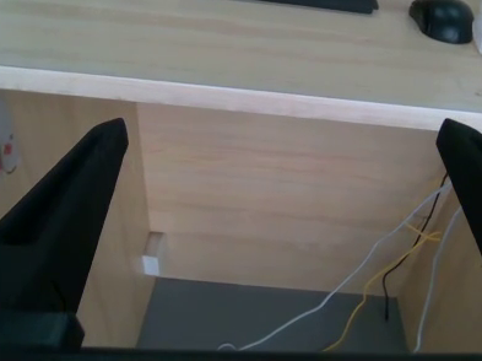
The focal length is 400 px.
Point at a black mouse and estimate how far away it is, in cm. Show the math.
Position in the image: (443, 16)
Opposite edges: (410, 15), (472, 22)
Size in pixels = √((472 − 410)² + (22 − 15)²) = 62 px
True size ≈ 6.1 cm
Distance = focal length × true size ÷ size in pixels = 400 × 6.1 ÷ 62 = 39.4 cm
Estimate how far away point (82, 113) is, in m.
0.577
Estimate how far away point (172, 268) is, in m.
1.145
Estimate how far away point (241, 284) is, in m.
1.156
